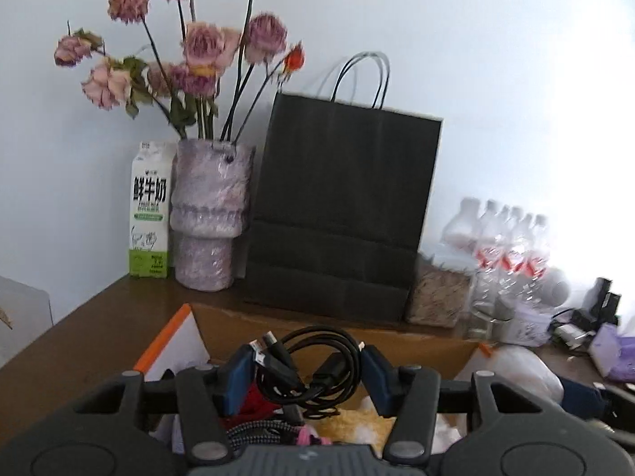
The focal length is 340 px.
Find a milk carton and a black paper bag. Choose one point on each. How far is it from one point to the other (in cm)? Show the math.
Milk carton: at (149, 212), depth ≈ 51.9 cm
Black paper bag: at (340, 212), depth ≈ 49.3 cm
Gap in the image plane ≈ 31.6 cm
Depth gap = 51.9 − 49.3 = 2.6 cm
Distance = √(gap in the image plane² + depth gap²) = √(31.6² + 2.6²) = 31.7 cm
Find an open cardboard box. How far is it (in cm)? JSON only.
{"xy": [232, 325], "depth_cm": 34.3}
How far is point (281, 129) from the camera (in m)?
0.47
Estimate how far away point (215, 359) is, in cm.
35.5
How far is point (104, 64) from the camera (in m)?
0.33
